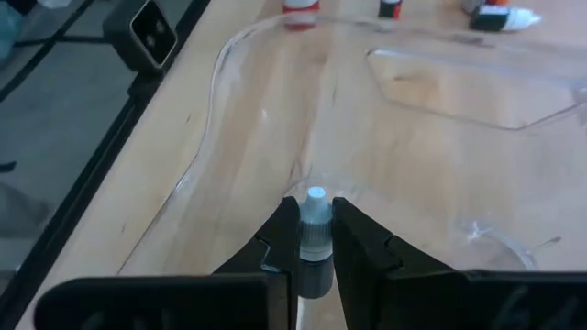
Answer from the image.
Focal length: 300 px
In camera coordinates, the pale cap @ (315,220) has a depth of 0.096m.
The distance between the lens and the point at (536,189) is 0.177m.
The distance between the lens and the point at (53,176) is 1.261m.
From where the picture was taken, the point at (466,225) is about 0.171m away.
